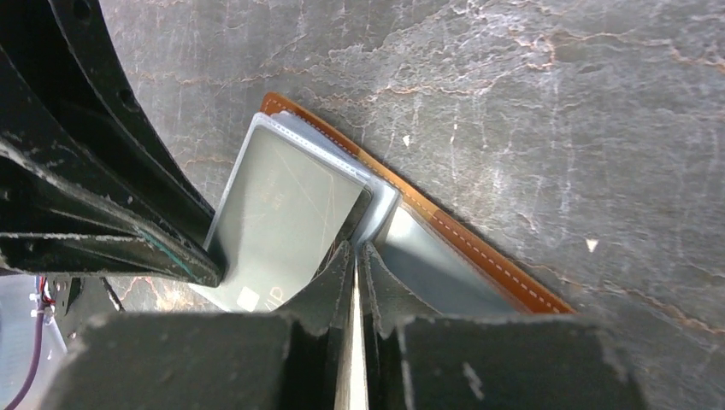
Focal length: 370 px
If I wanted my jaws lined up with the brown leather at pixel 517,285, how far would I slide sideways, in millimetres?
52 to the right
